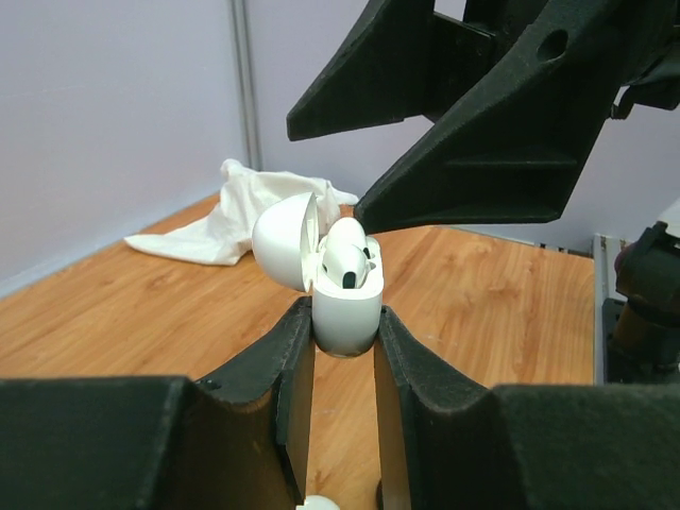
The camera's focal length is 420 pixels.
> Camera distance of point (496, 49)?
Roughly 17.0 cm
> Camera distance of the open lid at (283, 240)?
Roughly 11.6 cm
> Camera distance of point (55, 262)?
Roughly 62.8 cm
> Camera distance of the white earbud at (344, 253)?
Roughly 11.8 cm
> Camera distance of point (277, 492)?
Roughly 7.4 cm
